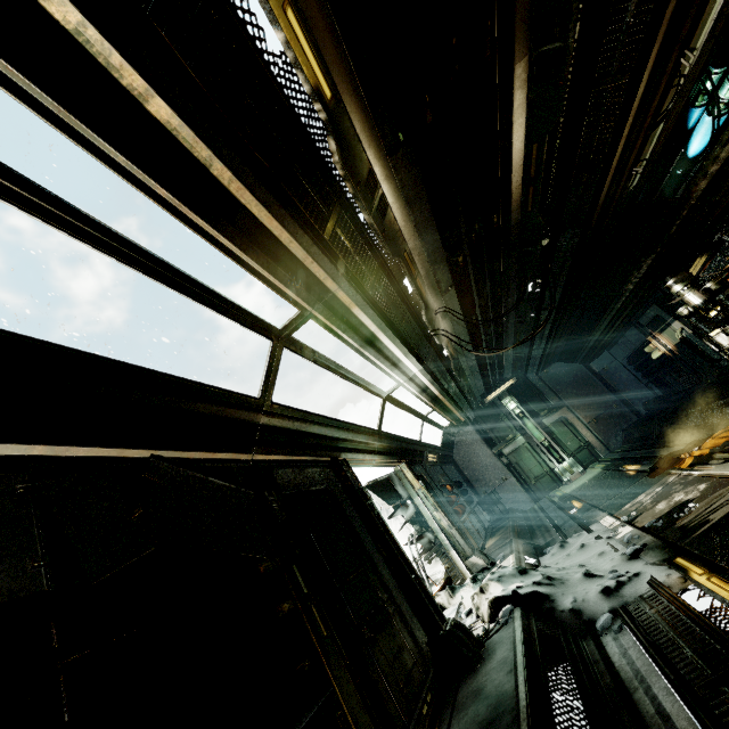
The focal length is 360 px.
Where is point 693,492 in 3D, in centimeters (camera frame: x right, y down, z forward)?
(509, 199, 565)

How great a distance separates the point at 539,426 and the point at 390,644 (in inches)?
534

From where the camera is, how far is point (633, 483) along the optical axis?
8273 millimetres

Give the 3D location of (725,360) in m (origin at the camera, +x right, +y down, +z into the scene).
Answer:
(9.60, -0.11, 9.71)

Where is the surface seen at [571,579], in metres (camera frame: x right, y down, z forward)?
(2.73, 2.84, 4.82)

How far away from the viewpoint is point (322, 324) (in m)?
3.98

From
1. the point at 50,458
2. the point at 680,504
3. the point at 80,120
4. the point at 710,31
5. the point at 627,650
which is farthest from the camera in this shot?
the point at 680,504

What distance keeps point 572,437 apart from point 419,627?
13.5m

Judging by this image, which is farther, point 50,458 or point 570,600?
point 570,600

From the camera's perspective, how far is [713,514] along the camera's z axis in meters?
4.61

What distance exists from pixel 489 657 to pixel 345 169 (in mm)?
5003

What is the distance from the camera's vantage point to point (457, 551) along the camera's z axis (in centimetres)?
775

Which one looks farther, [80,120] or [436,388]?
[436,388]

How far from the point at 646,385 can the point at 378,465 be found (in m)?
13.2

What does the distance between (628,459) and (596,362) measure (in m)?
5.55

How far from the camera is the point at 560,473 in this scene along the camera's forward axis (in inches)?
561

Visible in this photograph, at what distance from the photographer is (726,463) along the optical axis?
5.73 meters

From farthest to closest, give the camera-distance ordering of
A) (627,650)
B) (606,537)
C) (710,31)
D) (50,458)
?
(606,537), (710,31), (627,650), (50,458)

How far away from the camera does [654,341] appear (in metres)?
11.9

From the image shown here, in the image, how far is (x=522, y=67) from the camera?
142 inches

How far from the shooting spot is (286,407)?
397 cm

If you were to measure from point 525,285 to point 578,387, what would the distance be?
1123 cm

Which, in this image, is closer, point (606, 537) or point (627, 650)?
point (627, 650)
